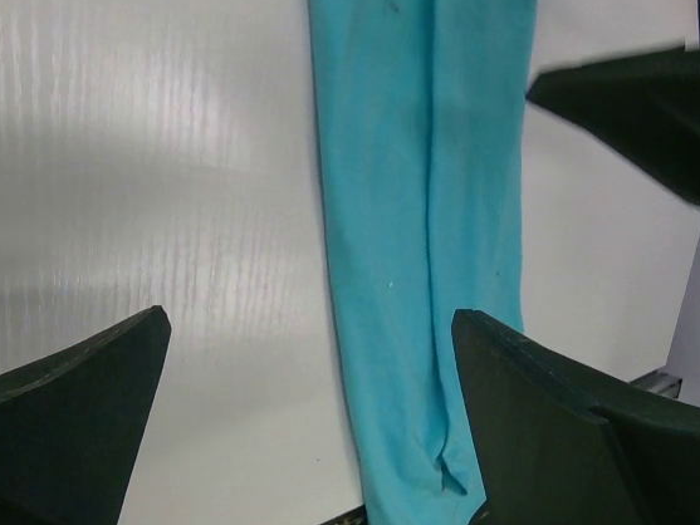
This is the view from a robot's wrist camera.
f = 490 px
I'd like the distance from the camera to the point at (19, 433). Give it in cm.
Around 7.5 centimetres.
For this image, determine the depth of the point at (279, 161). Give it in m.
Around 0.220 metres.
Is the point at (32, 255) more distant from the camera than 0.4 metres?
No.
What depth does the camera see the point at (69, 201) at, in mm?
Around 166 millimetres.
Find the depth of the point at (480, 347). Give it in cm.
Around 12.5 centimetres.
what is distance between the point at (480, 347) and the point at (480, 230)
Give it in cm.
Around 20.9 centimetres.
